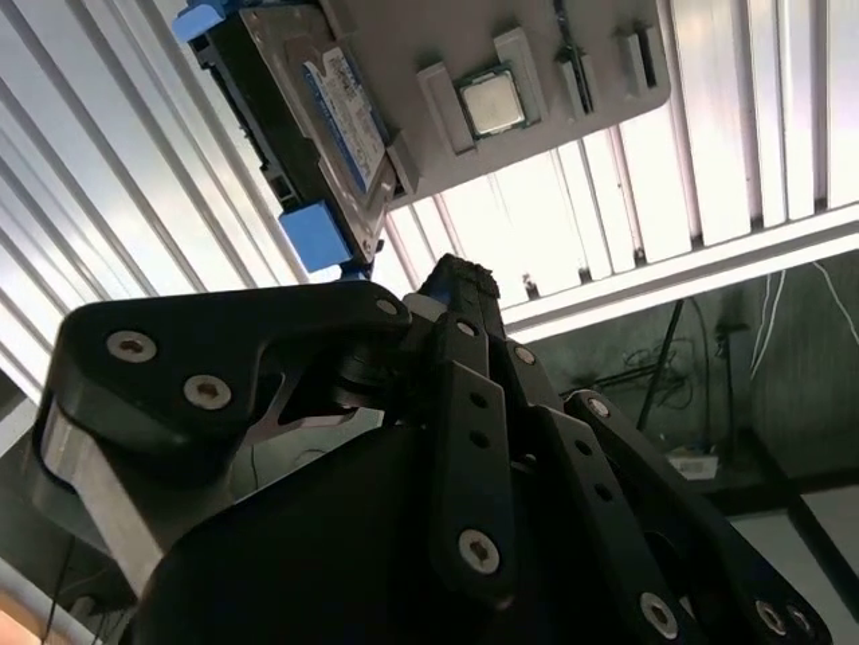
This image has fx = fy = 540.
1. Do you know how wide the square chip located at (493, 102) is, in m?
Best guess: 0.034 metres.
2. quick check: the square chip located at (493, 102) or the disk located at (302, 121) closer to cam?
The disk is in front.
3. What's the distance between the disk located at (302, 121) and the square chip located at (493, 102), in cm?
Looks like 15.8 centimetres.
